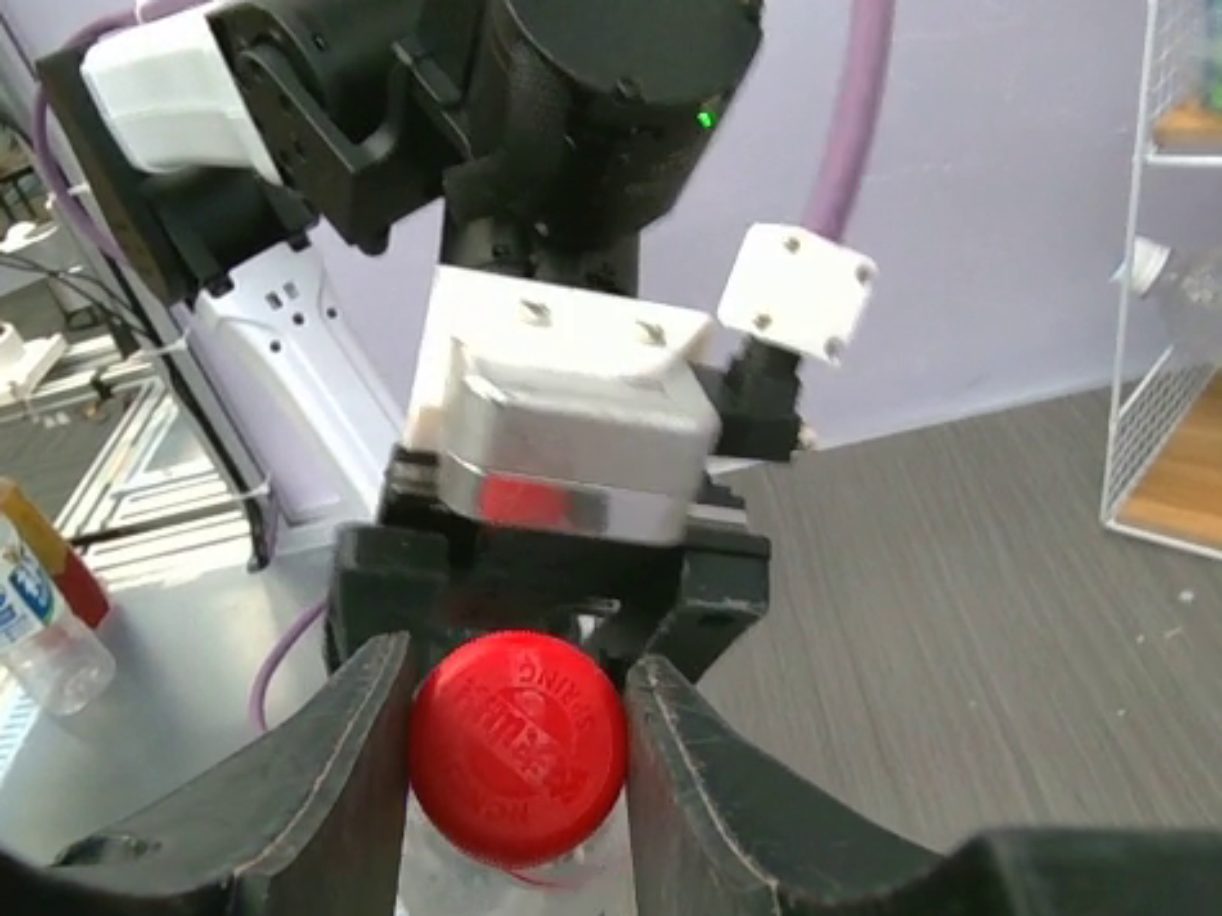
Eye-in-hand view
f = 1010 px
the red cap @ (518, 752) physical width = 1 inch
sensor-to-red cap @ (518, 752) distance = 5 inches
